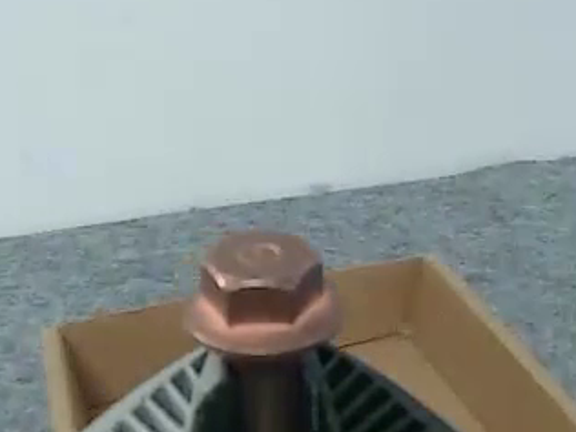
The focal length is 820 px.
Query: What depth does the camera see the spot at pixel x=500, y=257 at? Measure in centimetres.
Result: I'd estimate 52.6 centimetres.
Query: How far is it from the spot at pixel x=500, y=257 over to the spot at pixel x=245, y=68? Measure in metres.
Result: approx 0.203 metres
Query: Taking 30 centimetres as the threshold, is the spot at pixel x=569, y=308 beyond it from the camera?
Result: Yep.
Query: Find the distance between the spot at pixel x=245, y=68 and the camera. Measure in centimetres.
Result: That's 52.2 centimetres.
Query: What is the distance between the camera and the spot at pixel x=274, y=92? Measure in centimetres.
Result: Estimated at 53.6 centimetres.
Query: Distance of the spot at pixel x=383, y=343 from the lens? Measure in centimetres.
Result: 42.3 centimetres.
